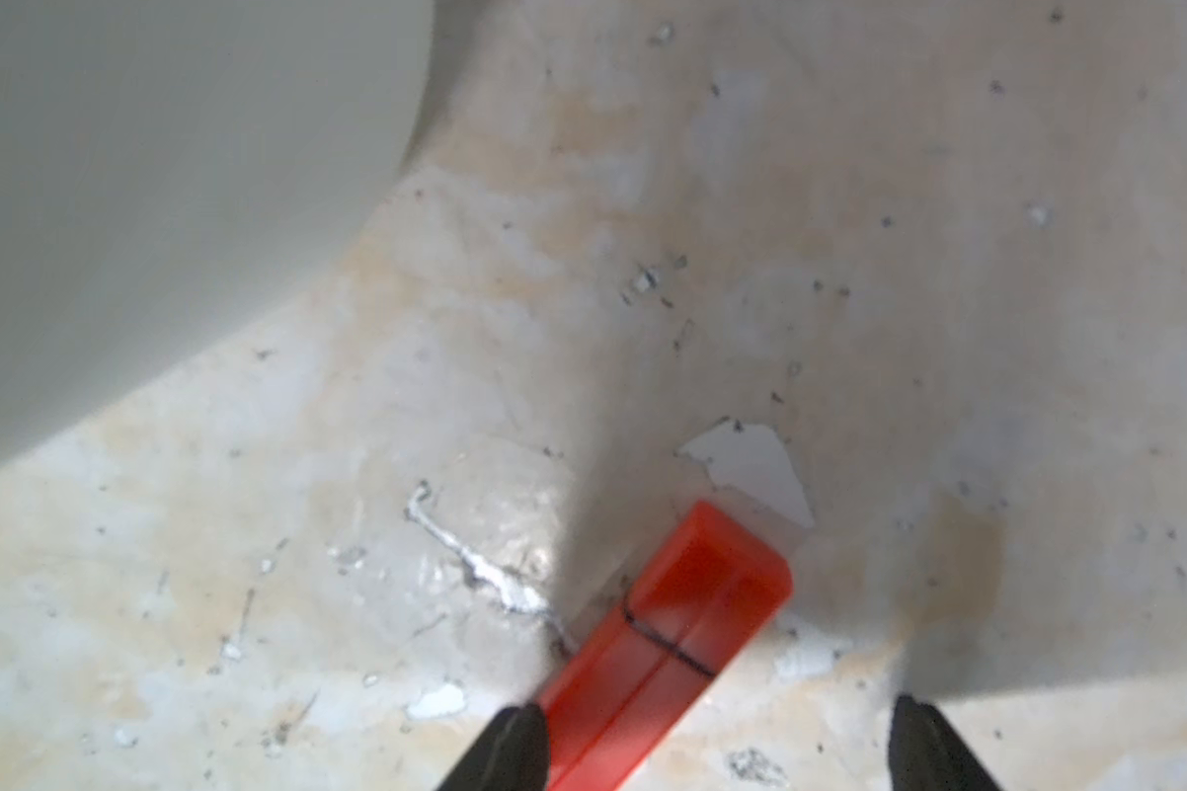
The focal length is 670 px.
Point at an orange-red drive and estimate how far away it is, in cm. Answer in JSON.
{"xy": [711, 590], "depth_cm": 9.0}
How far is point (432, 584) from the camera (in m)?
0.100
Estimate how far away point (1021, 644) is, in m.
0.099
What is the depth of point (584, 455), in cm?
9.2
